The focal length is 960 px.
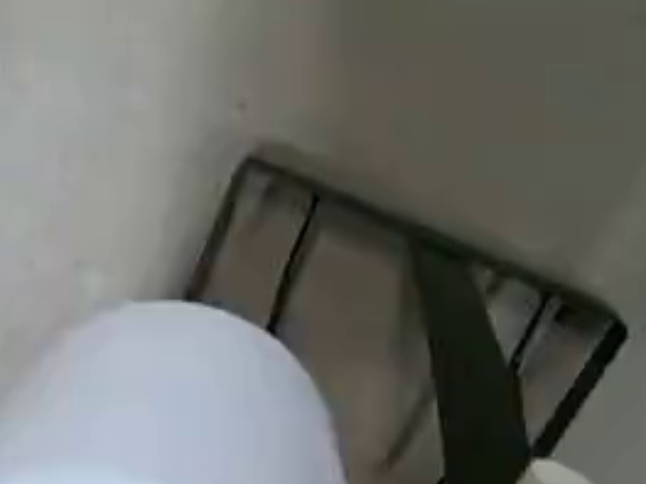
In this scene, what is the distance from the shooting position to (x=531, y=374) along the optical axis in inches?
12.62

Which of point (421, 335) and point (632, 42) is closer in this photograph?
point (632, 42)

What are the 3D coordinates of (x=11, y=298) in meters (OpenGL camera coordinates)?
(-0.106, -0.019, -0.314)

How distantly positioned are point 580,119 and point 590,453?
0.112m

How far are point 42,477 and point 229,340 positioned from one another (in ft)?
0.207

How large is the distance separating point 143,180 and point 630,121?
147 millimetres

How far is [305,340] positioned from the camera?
0.319m

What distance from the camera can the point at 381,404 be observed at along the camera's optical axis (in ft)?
1.067

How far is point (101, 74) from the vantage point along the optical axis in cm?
29.5

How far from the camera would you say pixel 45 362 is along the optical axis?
146mm

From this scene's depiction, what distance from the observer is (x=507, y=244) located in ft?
1.017

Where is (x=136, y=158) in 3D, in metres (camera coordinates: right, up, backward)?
(-0.059, 0.026, -0.302)

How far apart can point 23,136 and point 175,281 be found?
0.221ft

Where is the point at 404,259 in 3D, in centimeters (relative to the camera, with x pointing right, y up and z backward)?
(2.5, -0.6, -31.1)

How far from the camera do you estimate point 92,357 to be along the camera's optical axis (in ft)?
0.461

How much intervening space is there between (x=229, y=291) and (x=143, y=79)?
2.86 inches

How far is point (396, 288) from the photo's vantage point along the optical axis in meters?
0.314

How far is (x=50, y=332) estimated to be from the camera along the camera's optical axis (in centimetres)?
31.8

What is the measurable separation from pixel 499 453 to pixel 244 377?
4.8 centimetres
